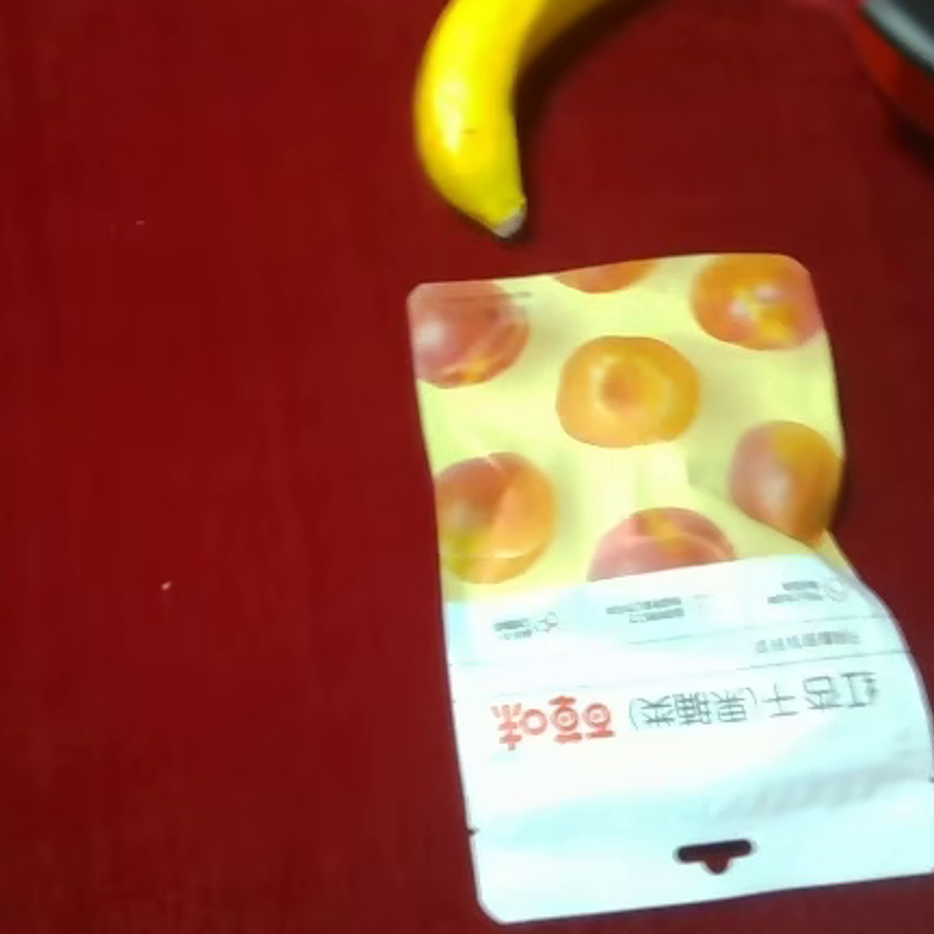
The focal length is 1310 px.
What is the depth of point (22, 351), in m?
0.447
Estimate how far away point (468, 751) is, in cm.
38.6
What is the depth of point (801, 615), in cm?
38.4
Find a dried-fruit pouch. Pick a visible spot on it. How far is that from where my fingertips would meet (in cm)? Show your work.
Where the fingertips would meet: pixel (401, 742), depth ≈ 12.4 cm
Dried-fruit pouch: pixel (690, 712), depth ≈ 38.1 cm
Forward = object depth - fingertip depth = 38.1 - 12.4 = 25.7 cm
Right of the fingertips ≈ 9.0 cm
Down from the fingertips ≈ 5.3 cm
Straight-line distance = sqrt(forward^2 + right^2 + down^2) = sqrt(25.7^2 + 9.0^2 + 5.3^2) = 27.7 cm
